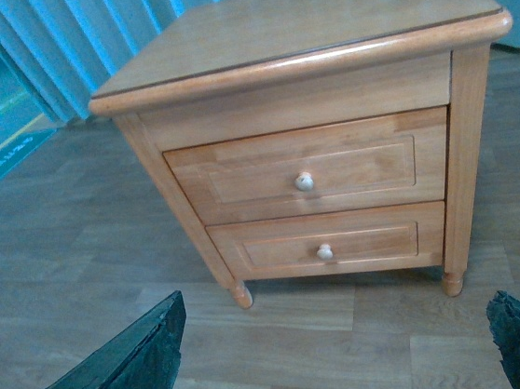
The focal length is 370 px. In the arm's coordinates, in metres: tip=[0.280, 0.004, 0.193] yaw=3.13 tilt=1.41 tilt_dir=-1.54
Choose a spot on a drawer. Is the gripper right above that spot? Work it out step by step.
Drawer: at (308, 165)
Where the gripper would land: below the image
Gap right in the image ≈ -0.041 m
Gap up in the image ≈ 0.354 m
Image right, in the arm's axes = (cos(yaw), sin(yaw)) = (cos(3.13), sin(3.13)) = (-1.000, 0.012)
Image up, in the arm's axes = (-sin(yaw), cos(yaw)) = (-0.012, -1.000)
Move = gap right × image right + gap up × image up = -0.041 × (-1.000, 0.012) + 0.354 × (-0.012, -1.000) = (0.037, -0.354) m
Goal = tip + move = (0.280, 0.004) + (0.037, -0.354) = (0.317, -0.350) m
Length of the move = √(0.037² + (-0.354)²) = 0.356 m
Lined up (within 0.02 m)? 0.356 ≥ 0.02, so no
